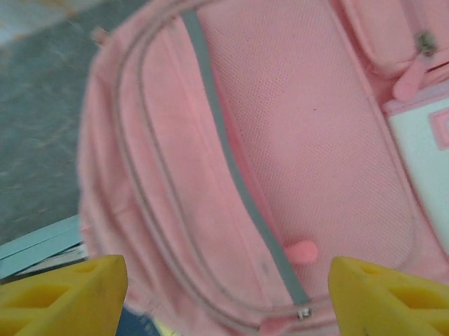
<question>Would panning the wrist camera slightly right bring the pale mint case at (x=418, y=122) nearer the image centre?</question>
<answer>yes</answer>
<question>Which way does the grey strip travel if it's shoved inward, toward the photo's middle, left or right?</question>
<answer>left</answer>
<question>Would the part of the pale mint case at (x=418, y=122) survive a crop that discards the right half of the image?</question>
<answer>no</answer>
